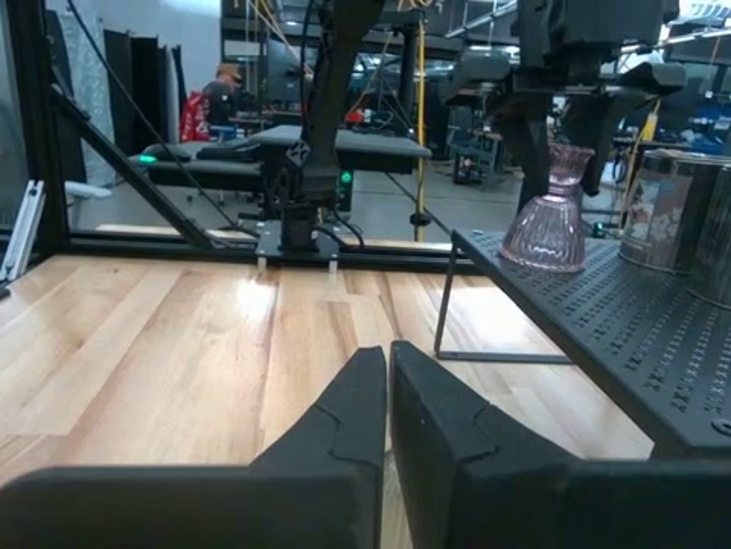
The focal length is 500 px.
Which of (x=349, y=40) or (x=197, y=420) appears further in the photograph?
(x=349, y=40)

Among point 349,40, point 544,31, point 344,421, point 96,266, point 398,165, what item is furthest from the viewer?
point 398,165

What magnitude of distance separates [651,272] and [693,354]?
16.1cm

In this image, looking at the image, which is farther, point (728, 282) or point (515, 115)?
point (515, 115)

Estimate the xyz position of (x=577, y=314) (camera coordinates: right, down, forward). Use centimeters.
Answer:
(12.9, 2.5, 30.7)

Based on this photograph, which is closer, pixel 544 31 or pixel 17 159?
pixel 544 31

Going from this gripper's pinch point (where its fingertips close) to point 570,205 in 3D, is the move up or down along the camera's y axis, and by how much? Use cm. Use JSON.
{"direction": "up", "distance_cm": 7.3}

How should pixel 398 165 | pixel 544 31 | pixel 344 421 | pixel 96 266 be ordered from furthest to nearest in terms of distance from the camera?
pixel 398 165 → pixel 96 266 → pixel 544 31 → pixel 344 421

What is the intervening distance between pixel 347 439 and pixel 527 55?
1.275ft

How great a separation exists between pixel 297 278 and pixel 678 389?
1.769 ft

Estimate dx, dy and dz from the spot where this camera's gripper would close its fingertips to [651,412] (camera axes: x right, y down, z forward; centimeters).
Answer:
(11.2, 3.7, 9.7)

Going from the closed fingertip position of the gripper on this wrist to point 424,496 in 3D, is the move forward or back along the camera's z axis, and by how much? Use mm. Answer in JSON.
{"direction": "back", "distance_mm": 31}

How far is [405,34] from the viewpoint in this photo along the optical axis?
4.784ft

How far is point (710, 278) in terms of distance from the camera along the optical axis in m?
0.352

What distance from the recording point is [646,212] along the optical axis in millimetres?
421

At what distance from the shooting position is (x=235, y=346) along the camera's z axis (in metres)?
0.505

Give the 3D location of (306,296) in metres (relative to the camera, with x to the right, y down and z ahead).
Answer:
(-0.078, 0.029, 0.650)

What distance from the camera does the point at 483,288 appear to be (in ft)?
2.398

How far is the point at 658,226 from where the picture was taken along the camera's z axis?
413 mm

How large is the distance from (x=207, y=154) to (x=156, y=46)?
4135 millimetres

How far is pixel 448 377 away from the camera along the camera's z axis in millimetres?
86

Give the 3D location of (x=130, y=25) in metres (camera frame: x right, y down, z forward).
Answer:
(-2.276, -2.406, 4.657)

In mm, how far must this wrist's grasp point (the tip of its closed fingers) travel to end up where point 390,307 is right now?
536

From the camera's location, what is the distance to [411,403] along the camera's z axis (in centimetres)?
8.3

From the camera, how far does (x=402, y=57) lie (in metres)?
1.542

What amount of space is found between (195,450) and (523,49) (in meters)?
0.387

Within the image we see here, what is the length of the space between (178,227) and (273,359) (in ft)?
1.117
